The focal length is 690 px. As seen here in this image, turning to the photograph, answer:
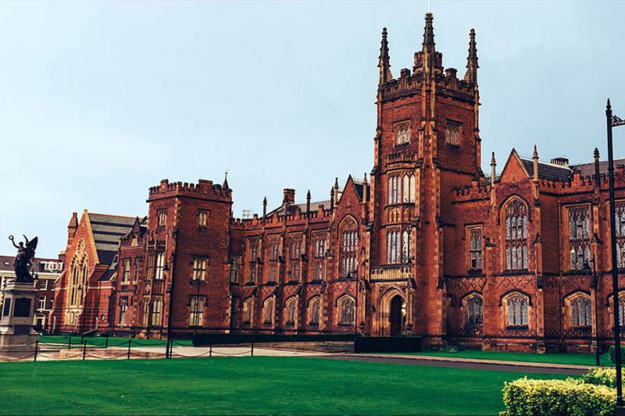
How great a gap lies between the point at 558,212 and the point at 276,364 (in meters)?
25.7

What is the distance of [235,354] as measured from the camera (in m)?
38.9

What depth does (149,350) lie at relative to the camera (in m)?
43.8

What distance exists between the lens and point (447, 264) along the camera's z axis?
51.4 meters

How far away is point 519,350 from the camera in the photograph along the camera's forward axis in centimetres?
4609

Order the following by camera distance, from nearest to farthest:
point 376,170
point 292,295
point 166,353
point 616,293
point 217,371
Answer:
point 616,293 < point 217,371 < point 166,353 < point 376,170 < point 292,295

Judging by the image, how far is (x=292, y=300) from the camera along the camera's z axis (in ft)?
214

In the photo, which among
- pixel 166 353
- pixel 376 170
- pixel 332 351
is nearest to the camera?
pixel 166 353

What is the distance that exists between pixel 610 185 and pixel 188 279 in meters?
52.1

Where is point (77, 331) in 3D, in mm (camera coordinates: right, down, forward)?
(-25603, 13462, 74875)

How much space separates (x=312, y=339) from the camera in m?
50.8

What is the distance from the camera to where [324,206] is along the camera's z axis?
7038 centimetres

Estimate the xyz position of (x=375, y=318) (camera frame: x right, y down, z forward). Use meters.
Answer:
(4.81, 8.49, 52.56)

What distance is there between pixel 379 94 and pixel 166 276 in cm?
2618

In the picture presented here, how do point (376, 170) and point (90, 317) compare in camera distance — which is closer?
point (376, 170)

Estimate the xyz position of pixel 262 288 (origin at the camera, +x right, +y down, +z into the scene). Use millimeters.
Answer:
(-5037, 8043, 68625)

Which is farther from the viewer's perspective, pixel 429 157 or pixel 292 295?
pixel 292 295

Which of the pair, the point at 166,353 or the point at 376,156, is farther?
the point at 376,156

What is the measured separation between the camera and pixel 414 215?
5162cm

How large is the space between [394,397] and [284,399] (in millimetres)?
3075

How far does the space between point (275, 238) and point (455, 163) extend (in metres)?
22.1

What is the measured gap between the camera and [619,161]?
48125 mm

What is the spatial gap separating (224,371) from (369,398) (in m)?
9.95
